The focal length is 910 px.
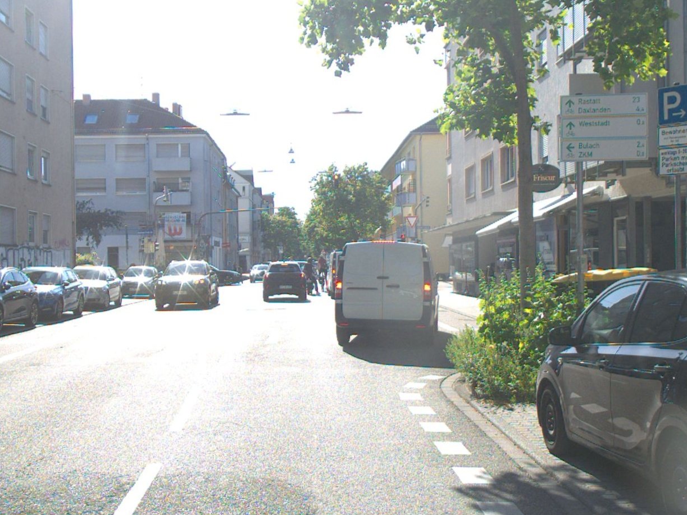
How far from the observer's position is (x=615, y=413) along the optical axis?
6.28 m

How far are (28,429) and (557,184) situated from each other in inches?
802

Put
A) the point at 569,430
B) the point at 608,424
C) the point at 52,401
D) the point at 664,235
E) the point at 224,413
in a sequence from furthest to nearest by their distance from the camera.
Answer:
the point at 664,235 > the point at 52,401 > the point at 224,413 > the point at 569,430 > the point at 608,424

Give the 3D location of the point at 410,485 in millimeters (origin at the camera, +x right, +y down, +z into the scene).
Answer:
(482, 1565, 6537)

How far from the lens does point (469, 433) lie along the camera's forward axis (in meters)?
8.54

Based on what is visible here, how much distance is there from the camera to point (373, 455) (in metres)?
7.50

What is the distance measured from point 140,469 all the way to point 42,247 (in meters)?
35.0

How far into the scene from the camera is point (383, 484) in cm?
656

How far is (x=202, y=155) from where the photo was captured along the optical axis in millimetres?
78628

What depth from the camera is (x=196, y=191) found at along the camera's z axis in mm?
78464

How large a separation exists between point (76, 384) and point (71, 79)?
36.6 m

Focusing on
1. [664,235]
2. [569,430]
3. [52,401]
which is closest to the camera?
[569,430]

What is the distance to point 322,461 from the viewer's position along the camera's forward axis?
7263 mm

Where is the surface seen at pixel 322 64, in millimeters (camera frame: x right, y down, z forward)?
(-307, -2719, 13434)

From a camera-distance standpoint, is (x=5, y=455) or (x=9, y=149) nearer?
(x=5, y=455)

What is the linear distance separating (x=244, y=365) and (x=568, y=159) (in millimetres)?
5907

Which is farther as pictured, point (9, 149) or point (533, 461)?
point (9, 149)

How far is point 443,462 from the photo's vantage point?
23.8ft

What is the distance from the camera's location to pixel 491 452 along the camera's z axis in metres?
7.67

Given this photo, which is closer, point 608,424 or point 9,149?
point 608,424

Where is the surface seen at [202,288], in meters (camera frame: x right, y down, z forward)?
(-5.05, 1.07, 32.29)

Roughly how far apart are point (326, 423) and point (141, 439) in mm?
1884

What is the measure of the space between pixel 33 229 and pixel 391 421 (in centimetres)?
3342
